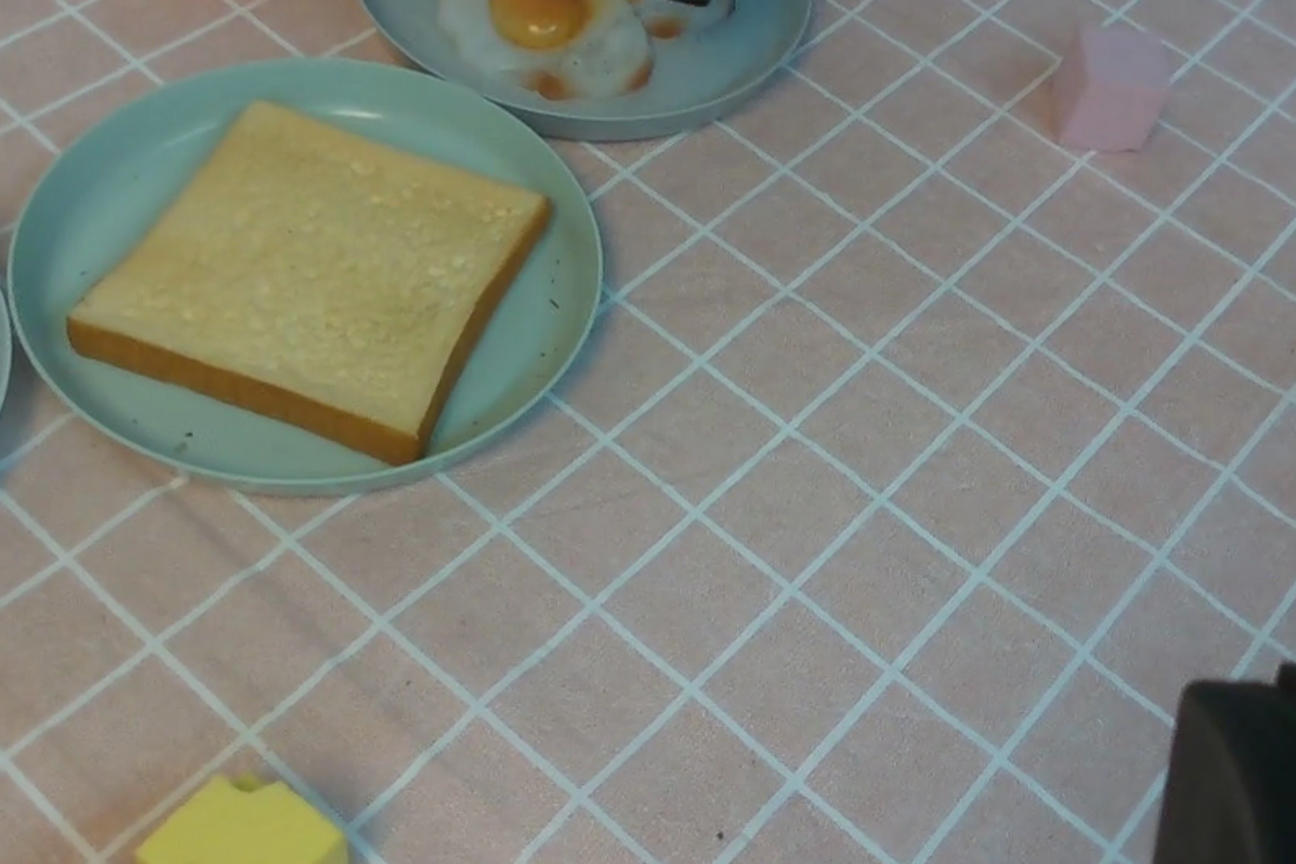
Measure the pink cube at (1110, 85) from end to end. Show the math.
Physical size ≈ 4.9 cm
Opposite edges: (1110, 26), (1110, 151)
Size in the image = 151 - 26 = 125 px
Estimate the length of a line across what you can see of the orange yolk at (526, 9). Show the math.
Physical size ≈ 3.9 cm
Opposite edges: (489, 9), (587, 9)
Size in the image = 587 - 489 = 98 px
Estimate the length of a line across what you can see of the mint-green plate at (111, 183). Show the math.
Physical size ≈ 19.0 cm
Opposite edges: (8, 276), (600, 276)
Size in the image = 600 - 8 = 592 px
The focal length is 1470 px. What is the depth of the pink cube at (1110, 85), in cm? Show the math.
Distance from the camera = focal length * physical size / size in the image = 1470 * 4.9 / 125 = 57.6 cm
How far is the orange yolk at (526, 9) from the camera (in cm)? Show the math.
Distance from the camera = focal length * physical size / size in the image = 1470 * 3.9 / 98 = 58.5 cm
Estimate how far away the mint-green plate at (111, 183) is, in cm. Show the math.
Distance from the camera = focal length * physical size / size in the image = 1470 * 19.0 / 592 = 47.2 cm
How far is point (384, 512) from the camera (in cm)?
45.8
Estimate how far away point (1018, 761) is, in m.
0.437
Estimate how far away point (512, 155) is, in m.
0.538
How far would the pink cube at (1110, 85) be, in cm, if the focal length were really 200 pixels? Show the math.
Distance from the camera = focal length * physical size / size in the image = 200 * 4.9 / 125 = 7.8 cm
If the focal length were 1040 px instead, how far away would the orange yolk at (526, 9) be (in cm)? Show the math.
Distance from the camera = focal length * physical size / size in the image = 1040 * 3.9 / 98 = 41.4 cm
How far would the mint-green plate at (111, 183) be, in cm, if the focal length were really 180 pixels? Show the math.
Distance from the camera = focal length * physical size / size in the image = 180 * 19.0 / 592 = 5.8 cm
